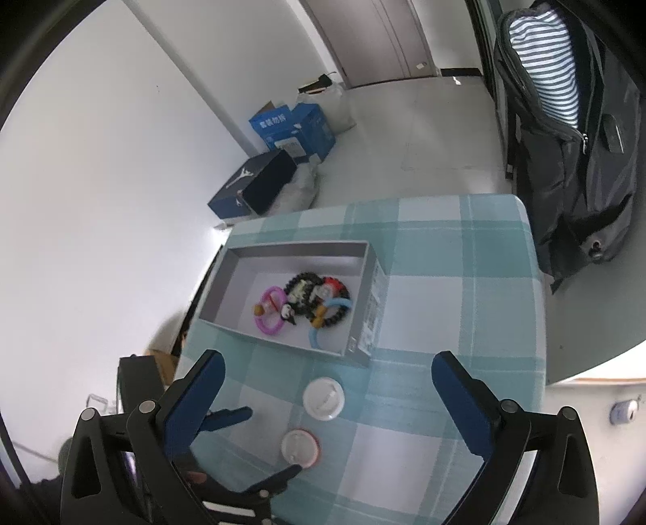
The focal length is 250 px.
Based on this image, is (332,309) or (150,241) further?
(150,241)

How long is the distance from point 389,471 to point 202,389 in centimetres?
17.3

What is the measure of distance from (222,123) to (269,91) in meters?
0.450

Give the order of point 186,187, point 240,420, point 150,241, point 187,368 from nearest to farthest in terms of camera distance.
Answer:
point 240,420 → point 187,368 → point 150,241 → point 186,187

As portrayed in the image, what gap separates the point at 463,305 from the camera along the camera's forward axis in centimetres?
20.2

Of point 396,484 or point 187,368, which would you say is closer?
point 396,484

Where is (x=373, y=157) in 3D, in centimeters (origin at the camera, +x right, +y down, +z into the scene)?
(20.9, -58.9, 107.9)

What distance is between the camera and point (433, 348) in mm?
197

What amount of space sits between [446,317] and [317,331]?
0.415 feet

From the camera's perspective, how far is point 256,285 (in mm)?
320

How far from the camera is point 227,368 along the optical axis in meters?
0.279

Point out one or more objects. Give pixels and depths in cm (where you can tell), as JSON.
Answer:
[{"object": "grey box", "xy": [365, 307], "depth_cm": 19.8}, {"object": "dark shoe box", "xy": [254, 186], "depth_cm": 88.2}, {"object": "dark backpack", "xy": [573, 154]}]

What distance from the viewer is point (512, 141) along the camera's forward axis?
1.826 feet

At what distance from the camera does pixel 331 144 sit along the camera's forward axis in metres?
1.254

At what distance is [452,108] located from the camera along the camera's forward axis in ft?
3.518

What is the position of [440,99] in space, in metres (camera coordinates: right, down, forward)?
(0.712, -1.162, 1.171)

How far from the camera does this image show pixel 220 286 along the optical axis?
0.278 m

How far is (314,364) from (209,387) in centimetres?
16.1
